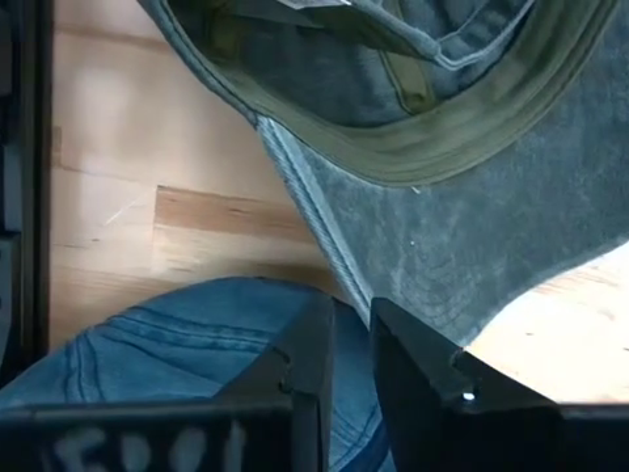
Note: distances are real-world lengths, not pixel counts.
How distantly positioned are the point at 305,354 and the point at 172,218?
0.16 metres

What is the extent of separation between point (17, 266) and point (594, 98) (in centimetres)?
26.3

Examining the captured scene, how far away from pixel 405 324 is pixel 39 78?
18.1 centimetres

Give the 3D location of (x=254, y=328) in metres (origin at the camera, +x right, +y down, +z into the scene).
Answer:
(-0.027, 0.042, 0.191)

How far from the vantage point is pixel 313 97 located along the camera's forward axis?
0.621ft

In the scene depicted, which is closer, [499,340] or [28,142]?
[28,142]

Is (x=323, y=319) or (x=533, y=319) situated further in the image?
(x=533, y=319)

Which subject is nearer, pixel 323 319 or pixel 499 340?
pixel 323 319

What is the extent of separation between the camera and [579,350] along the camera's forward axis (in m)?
0.27

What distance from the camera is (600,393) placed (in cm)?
27.9

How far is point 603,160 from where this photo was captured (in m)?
0.19

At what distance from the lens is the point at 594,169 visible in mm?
193

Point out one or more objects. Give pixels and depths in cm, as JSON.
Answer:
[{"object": "blue-grey hat", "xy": [190, 348], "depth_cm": 18.8}]

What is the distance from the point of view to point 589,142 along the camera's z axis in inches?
7.48

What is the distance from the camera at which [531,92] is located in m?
0.18

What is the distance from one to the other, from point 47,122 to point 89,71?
0.03 metres

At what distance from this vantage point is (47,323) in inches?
8.33

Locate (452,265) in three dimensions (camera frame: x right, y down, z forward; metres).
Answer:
(0.064, 0.014, 0.196)
